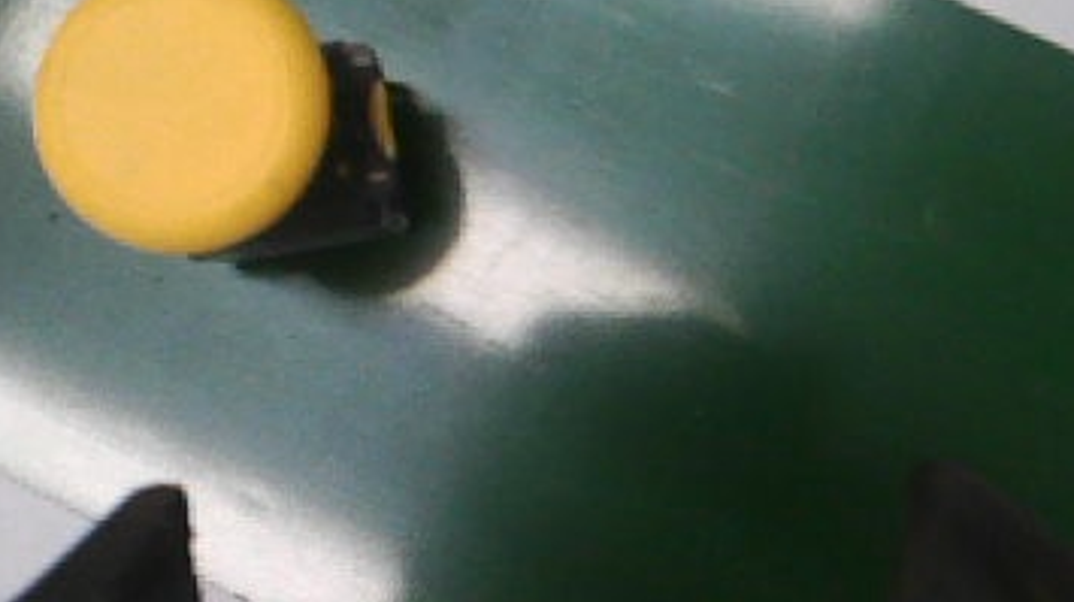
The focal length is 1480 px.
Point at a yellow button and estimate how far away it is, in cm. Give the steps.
Location: (183, 80)
Edge pixels: (55, 42), (312, 170)
Size in the image = sqrt((312 - 55)^2 + (170 - 42)^2) = 287 px
Real size: about 3.6 cm
Depth = focal length * real size / size in the image = 1480 * 3.6 / 287 = 18.6 cm
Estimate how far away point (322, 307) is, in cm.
25.4
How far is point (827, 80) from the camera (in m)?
0.252
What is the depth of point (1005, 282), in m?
0.247
